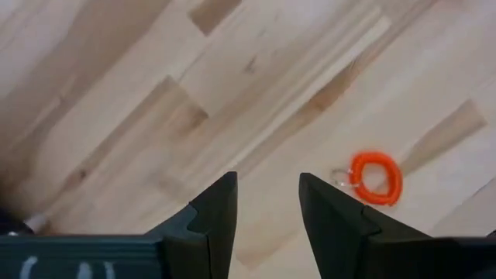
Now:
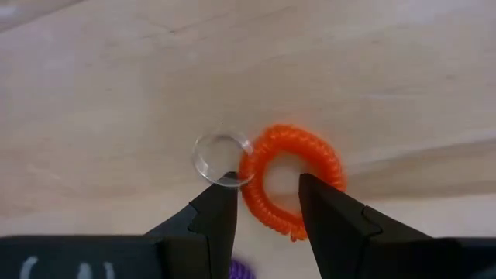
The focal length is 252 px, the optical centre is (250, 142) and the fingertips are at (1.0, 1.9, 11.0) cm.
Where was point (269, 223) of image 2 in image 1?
[372, 201]
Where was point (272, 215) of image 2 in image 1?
[374, 197]
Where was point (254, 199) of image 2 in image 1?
[361, 192]
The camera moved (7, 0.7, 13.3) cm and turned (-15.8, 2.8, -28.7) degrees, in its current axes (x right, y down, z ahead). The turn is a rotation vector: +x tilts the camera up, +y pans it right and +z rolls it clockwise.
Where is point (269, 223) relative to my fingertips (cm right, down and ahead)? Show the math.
In image 1: (372, 201)
Lens distortion: small
Without the rotation = (372, 201) rotated by (15.8, -2.8, 28.7) degrees = (328, 177)
Disparity in x = 328 - 269 = 59 px
Pixels from centre = 328 - 250 = 78 px
Depth = (focal length · move right - pixels from centre · move ahead) / disparity = (252 · 7 - 78 · 13.3) / 59 = (1764 - 1037.4) / 59 = 726.6 / 59 = 12.3 cm
Right of the camera = (x - centre x) · depth / focal length = (269 - 250) · 12.3 / 252 = 0.9 cm
Down from the camera = (y - centre y) · depth / focal length = (223 - 142) · 12.3 / 252 = 4.0 cm
Offset = (right, down, depth) - fingertips = (0.9, 4.0, 12.3) - (1.0, 1.9, 11.0) = (-0.1, 2.1, 1.3) cm
If I closed now, would that point be between the fingertips? no
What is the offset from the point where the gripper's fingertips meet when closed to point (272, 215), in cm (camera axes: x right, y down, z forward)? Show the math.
In image 1: (374, 197)
Lens distortion: small
Without the rotation = (374, 197) rotated by (15.8, -2.8, 28.7) degrees = (332, 175)
Disparity in x = 332 - 272 = 60 px
Pixels from centre = 332 - 250 = 82 px
Depth = (focal length · move right - pixels from centre · move ahead) / disparity = (252 · 7 - 82 · 13.3) / 60 = (1764 - 1090.6) / 60 = 673.4 / 60 = 11.2 cm
Right of the camera = (x - centre x) · depth / focal length = (272 - 250) · 11.2 / 252 = 1.0 cm
Down from the camera = (y - centre y) · depth / focal length = (215 - 142) · 11.2 / 252 = 3.2 cm
Offset = (right, down, depth) - fingertips = (1.0, 3.2, 11.2) - (1.0, 1.9, 11.0) = (0.0, 1.3, 0.2) cm
If I closed now, would that point be between the fingertips? maybe
